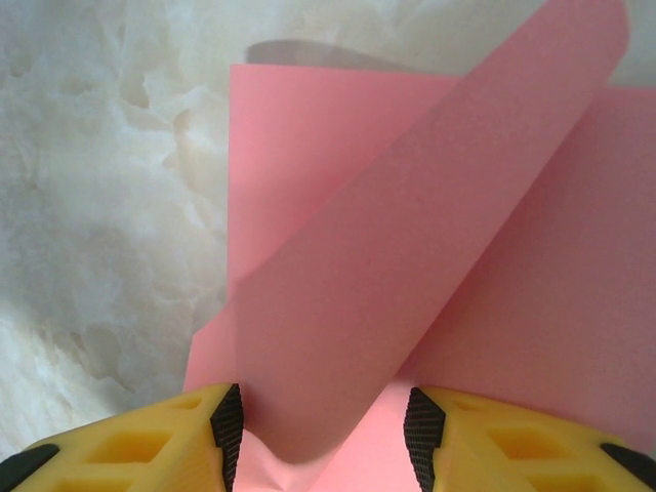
Operator: Let me know the depth of point 480,68. (in millimetres)
Robot: 67mm
Operator: Estimate how far point 480,68 lies from point 232,47 in the physical scene. (in millimetres)
Robot: 61mm
Operator: Find the depth of point 235,341. (in millimetres)
Robot: 94mm
Operator: Pick the nearer of point 148,447 and point 232,47.
Robot: Point 148,447
Operator: Tell me which of point 187,69 and point 144,392 is more distant from the lens.
Robot: Point 144,392
Operator: What's the camera depth reading for point 104,76? (in millimetres)
Robot: 128mm
